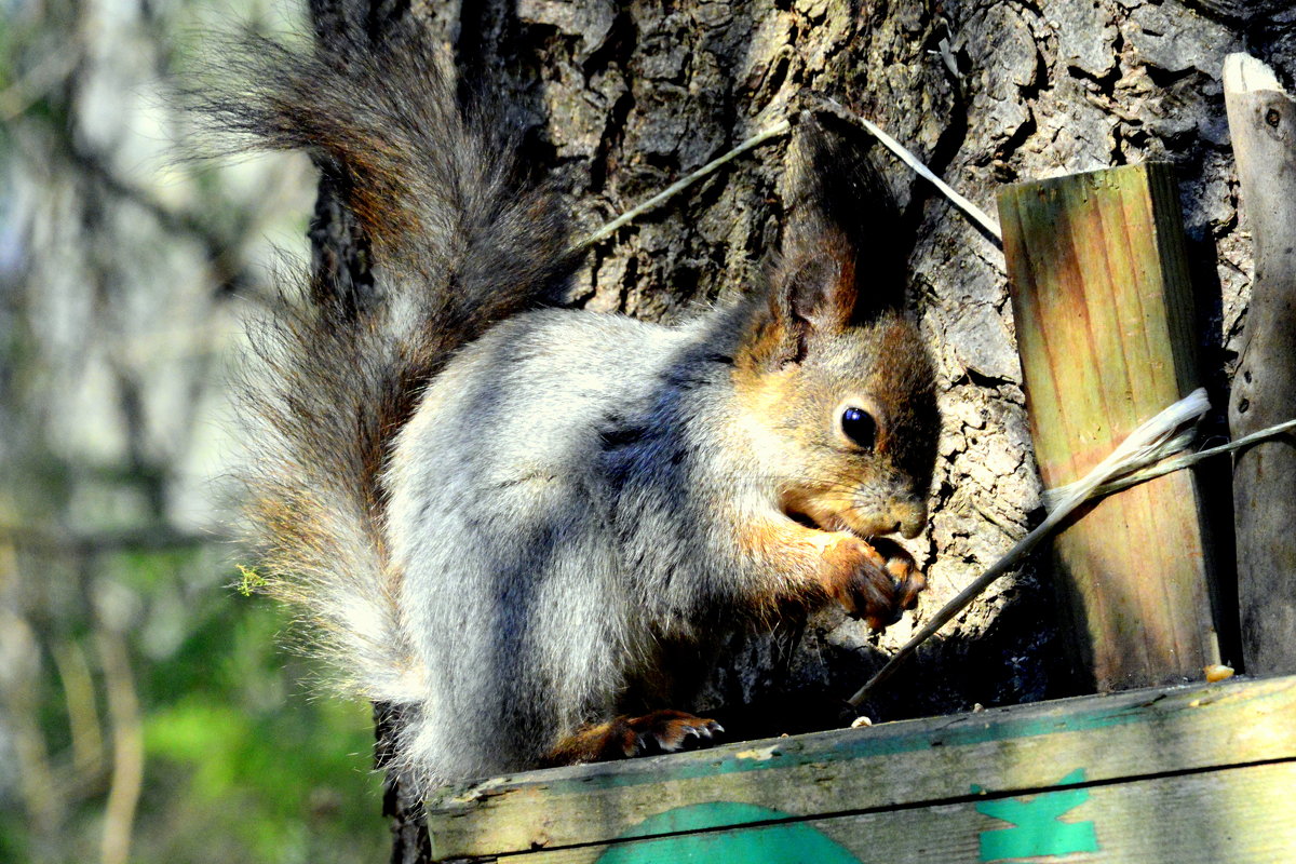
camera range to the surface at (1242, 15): 57 centimeters.
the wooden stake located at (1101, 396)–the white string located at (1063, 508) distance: 3 centimeters.
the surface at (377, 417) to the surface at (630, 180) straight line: 13 centimeters.
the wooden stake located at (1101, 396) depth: 52 centimeters.
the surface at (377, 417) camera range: 64 centimeters.
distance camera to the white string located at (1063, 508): 52 centimeters.
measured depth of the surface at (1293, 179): 51 centimeters.
